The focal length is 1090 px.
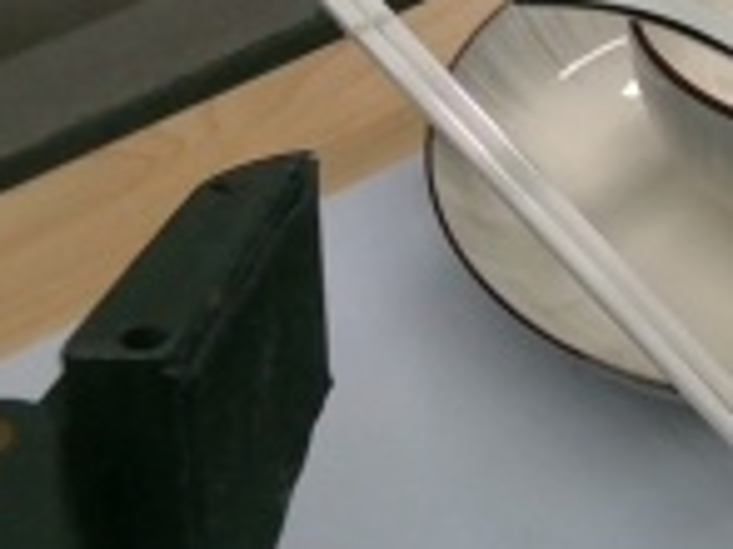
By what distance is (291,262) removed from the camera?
90 mm

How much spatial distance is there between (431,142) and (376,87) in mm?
109

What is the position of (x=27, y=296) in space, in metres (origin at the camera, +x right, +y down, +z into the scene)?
(-0.106, 0.006, 0.365)

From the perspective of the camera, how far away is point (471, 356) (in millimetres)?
283

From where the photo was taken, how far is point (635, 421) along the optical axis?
0.850 feet

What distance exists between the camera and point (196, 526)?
0.237 ft

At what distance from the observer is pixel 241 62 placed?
4.635ft

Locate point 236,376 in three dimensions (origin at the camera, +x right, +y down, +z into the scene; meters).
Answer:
(-0.009, 0.007, 0.078)

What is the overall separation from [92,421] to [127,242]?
30.6 centimetres

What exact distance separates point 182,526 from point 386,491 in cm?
19.7

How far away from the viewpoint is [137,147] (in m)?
0.401

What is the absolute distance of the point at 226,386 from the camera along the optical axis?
0.247 feet

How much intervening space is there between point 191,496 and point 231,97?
0.350 meters

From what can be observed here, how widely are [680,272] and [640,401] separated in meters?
0.037

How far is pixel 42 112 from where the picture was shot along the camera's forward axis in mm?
1437

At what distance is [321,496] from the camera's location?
268 mm

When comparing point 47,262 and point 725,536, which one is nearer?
point 725,536

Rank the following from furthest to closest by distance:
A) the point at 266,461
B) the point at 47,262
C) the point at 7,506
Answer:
the point at 47,262
the point at 266,461
the point at 7,506

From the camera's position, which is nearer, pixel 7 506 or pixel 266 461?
pixel 7 506

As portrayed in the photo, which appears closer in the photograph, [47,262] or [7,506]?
[7,506]

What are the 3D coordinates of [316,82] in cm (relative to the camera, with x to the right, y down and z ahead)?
(-1.7, -7.1, 40.2)

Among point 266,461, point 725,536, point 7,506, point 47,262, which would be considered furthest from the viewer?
point 47,262
